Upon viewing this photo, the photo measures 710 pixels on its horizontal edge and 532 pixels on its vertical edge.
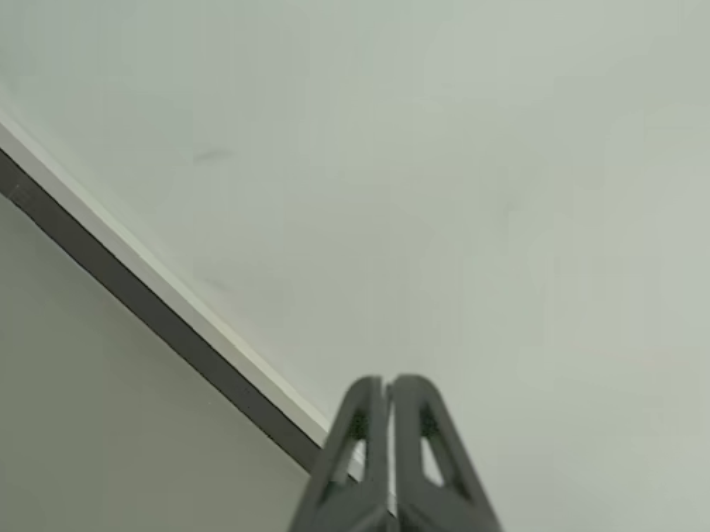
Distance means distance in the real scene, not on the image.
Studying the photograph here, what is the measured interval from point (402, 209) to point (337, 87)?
0.370 ft

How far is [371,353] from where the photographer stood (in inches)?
26.62

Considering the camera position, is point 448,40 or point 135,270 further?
point 135,270

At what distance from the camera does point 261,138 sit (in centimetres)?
60.0

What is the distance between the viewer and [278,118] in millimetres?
589

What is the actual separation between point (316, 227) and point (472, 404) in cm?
23.6

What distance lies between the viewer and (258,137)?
0.60m

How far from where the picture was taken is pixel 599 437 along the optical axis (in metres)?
0.66

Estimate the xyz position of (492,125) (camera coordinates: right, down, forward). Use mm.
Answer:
(108, -110, 554)

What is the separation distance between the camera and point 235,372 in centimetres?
71.7

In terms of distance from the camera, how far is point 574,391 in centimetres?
64.4

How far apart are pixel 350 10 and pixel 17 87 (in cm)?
30.9

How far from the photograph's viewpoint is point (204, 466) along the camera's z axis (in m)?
0.67

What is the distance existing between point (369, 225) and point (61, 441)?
1.061ft

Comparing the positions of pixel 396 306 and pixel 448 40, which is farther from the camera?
pixel 396 306

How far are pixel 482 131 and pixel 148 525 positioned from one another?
439 millimetres

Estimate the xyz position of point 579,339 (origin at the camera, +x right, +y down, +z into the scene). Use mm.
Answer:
(205, 67, 619)

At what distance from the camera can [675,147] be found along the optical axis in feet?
1.74

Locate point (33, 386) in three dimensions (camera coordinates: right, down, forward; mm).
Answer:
(-277, 103, 585)

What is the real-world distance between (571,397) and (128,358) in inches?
17.09

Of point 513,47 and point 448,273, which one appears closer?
point 513,47
